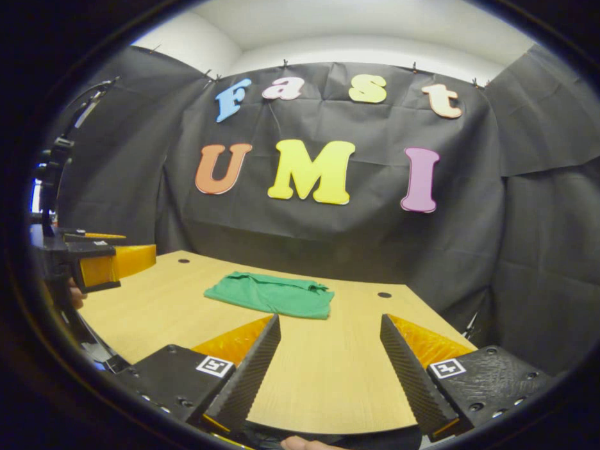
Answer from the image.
point-to-point distance point (383, 259)–point (444, 261) (inches): 11.0
camera depth of point (376, 87) (inches): 32.7
camera range to point (252, 149) (inches): 38.1
point (300, 299) → point (252, 149) length (inches): 32.5
point (300, 299) camera depth (inches): 24.3
point (421, 165) depth (from camera) (inches): 28.2
point (444, 261) depth (inches): 27.7
sensor-to-point (383, 259) distance (inches): 32.0
